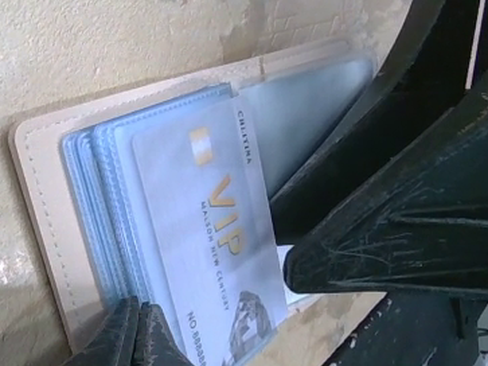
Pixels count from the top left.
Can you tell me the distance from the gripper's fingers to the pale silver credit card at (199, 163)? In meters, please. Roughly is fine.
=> 0.05 m
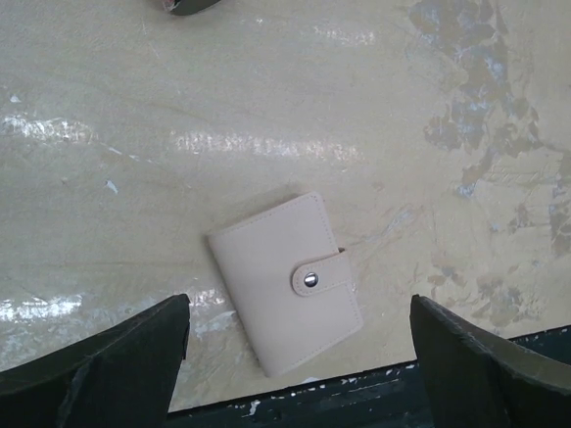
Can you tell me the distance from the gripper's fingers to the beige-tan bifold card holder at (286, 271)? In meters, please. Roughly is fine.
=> 0.09 m
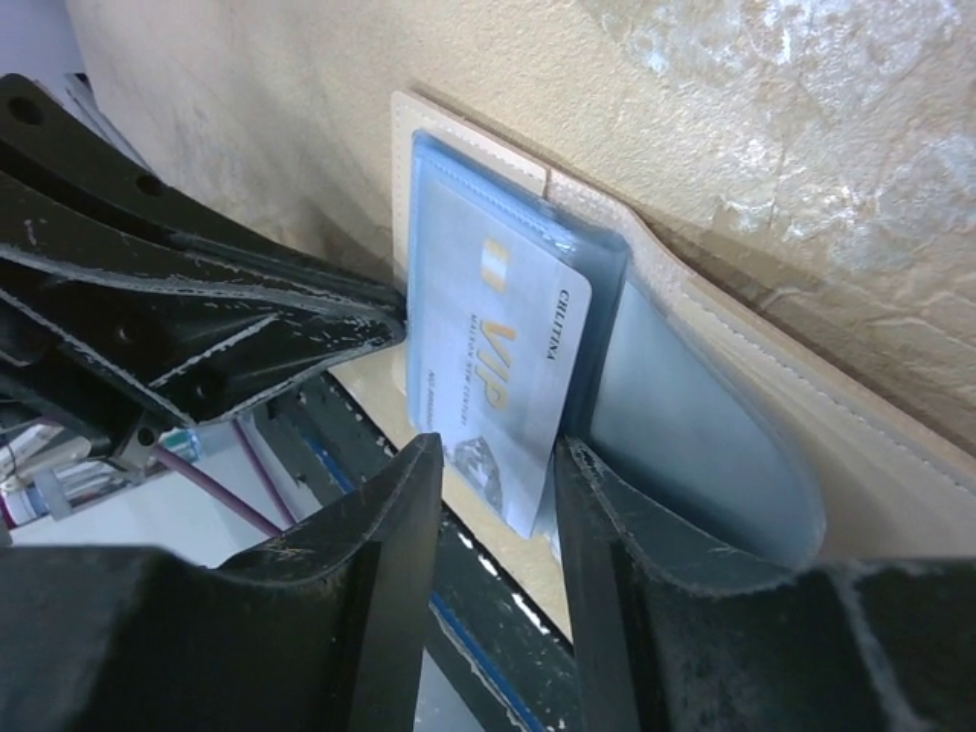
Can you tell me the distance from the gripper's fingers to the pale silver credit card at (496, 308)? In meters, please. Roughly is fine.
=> 0.03 m
